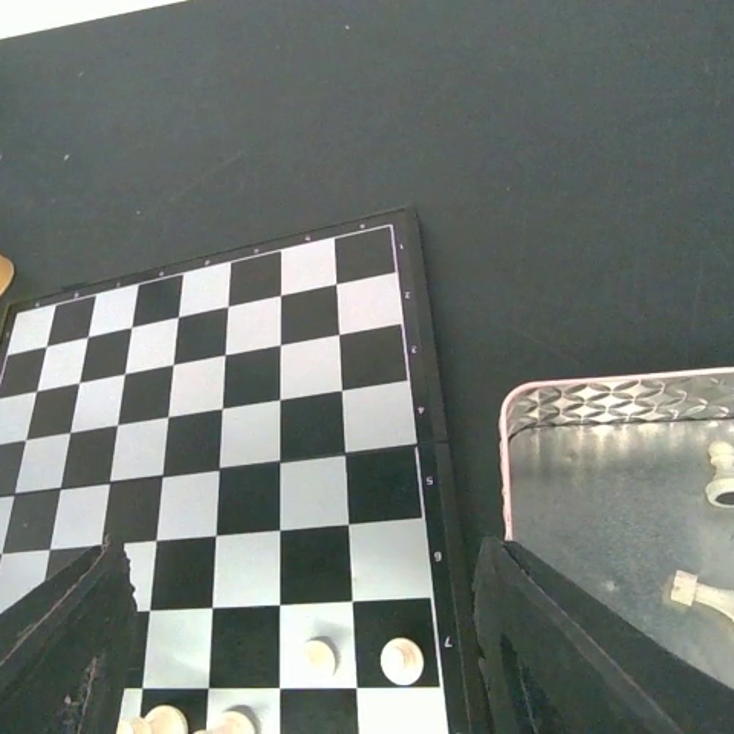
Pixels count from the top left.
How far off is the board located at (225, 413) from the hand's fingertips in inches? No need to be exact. 8 in
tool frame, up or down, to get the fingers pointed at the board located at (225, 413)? down
